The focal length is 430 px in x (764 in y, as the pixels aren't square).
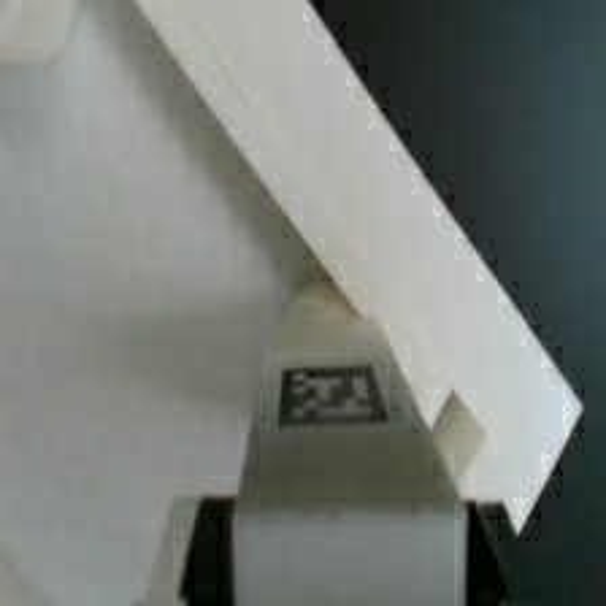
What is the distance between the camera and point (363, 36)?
131 millimetres

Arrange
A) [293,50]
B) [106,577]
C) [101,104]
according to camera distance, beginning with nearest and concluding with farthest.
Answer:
[293,50], [101,104], [106,577]

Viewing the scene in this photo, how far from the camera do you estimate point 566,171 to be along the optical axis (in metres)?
0.14

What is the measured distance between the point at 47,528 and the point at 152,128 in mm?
91

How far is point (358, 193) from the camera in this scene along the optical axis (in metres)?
0.11

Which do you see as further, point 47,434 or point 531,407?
point 47,434

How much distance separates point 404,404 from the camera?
0.08 metres

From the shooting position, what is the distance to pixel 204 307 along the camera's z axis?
14.1cm

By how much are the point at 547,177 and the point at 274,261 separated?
3.50 inches

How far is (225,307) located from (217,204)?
0.02 m

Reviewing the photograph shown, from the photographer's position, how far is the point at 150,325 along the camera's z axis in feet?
0.47

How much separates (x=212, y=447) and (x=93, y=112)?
0.235 ft

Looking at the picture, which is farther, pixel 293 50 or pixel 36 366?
pixel 36 366

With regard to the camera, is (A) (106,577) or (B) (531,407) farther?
(A) (106,577)

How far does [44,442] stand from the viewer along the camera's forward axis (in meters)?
0.15

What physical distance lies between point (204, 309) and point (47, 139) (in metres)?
0.06

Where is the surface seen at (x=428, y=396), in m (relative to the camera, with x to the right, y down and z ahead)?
(0.034, 0.015, 0.119)

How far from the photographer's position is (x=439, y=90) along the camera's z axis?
133 millimetres

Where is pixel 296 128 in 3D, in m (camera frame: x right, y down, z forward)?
(-0.003, -0.024, 0.109)

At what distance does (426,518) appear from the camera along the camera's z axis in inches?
2.35

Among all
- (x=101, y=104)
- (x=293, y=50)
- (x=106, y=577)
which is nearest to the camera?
(x=293, y=50)

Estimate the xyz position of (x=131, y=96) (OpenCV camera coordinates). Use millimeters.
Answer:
(-54, -35, 132)

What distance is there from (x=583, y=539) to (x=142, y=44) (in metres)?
0.18
